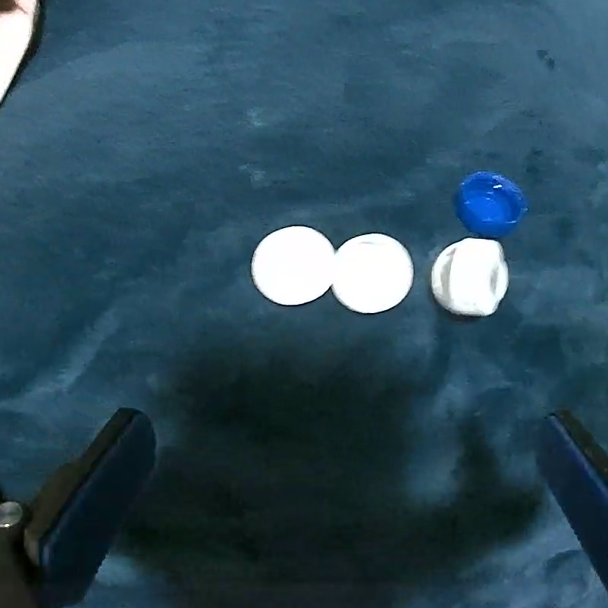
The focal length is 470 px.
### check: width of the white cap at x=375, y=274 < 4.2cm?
yes

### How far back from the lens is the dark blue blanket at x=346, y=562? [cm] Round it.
16cm

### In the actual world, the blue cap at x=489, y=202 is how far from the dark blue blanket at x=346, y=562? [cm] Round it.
16cm

